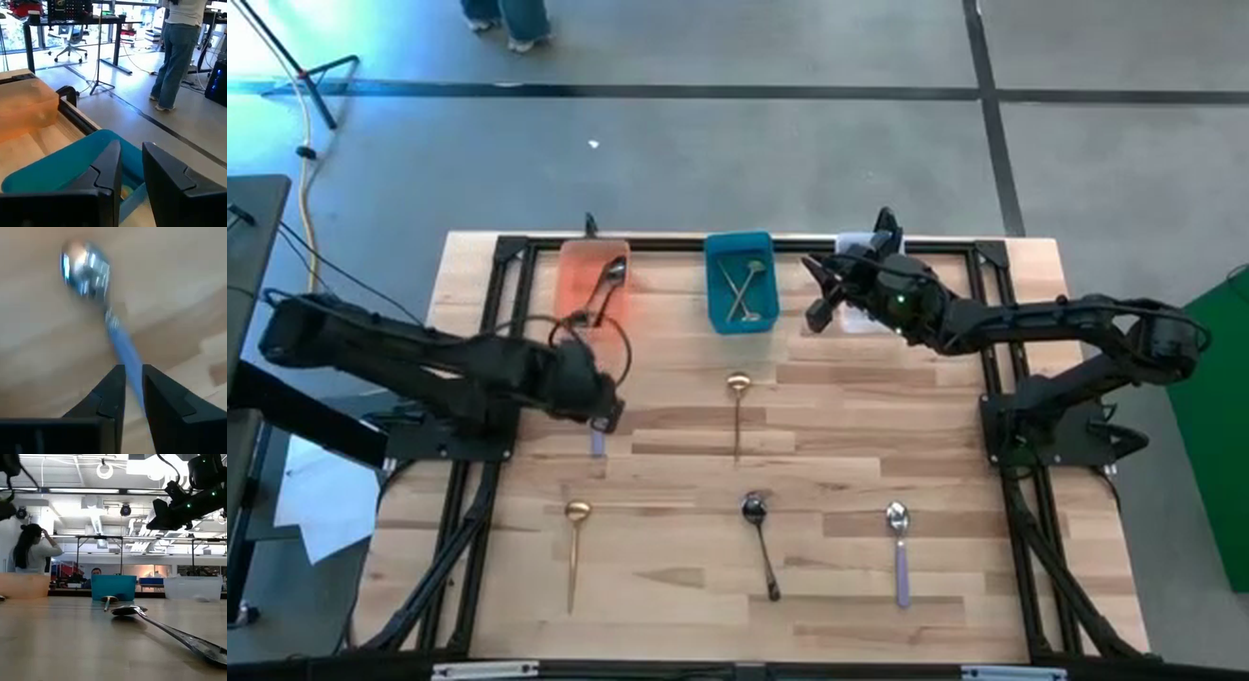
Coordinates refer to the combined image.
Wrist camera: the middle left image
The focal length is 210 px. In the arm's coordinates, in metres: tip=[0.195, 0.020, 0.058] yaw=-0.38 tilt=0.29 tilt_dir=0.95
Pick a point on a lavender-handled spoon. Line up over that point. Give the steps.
Lavender-handled spoon: pixel (100, 296)
Where the gripper would land: (121, 354)
Gap right in the picture ~ -0.017 m
Gap up in the picture ~ 0.049 m
Picture right, in the arm's axes = (cos(yaw), sin(yaw)) = (cos(-0.38), sin(-0.38)) = (0.929, -0.371)
Picture up, in the arm's axes = (-sin(yaw), cos(yaw)) = (0.371, 0.929)
Move = gap right * picture right + gap up * picture up = -0.017 * (0.929, -0.371) + 0.049 * (0.371, 0.929) = (0.002, 0.052) m
Goal = tip + move = (0.195, 0.020) + (0.002, 0.052) = (0.197, 0.072) m
Length of the move = sqrt(0.002**2 + 0.052**2) = 0.052 m
Lined up before the move (within 0.02 m)? 0.052 >= 0.02, so no
